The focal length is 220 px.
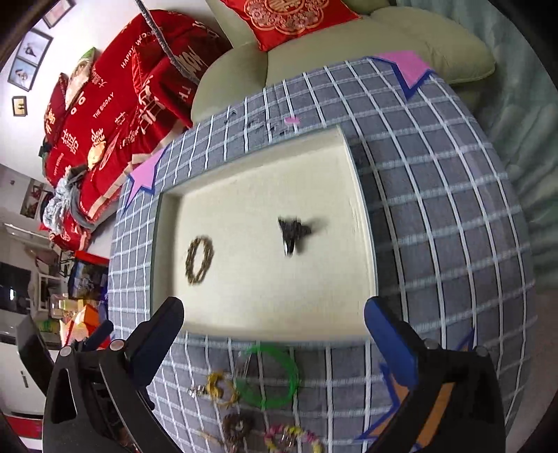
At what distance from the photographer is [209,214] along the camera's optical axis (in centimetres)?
29.0

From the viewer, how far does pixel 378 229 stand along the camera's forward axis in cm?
19.3

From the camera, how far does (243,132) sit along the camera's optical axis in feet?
1.001

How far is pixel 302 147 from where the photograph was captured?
235mm

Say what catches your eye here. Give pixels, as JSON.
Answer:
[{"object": "green ring", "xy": [266, 376]}]

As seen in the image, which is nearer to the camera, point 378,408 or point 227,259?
point 378,408

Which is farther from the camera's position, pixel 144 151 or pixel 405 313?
pixel 144 151

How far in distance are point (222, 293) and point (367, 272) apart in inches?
6.55

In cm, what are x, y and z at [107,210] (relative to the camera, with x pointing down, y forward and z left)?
(-21.5, 127.8, 127.3)

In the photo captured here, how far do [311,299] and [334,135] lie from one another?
17.8cm

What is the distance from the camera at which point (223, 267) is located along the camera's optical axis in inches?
10.12

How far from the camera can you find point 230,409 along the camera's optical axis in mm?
209

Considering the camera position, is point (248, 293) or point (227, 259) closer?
point (248, 293)

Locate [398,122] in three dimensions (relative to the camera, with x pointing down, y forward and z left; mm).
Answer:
(-143, 204, -155)

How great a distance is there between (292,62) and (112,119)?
1411 mm

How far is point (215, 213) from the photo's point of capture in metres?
0.284

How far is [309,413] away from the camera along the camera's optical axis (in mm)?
171

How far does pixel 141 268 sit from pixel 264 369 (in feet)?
0.961
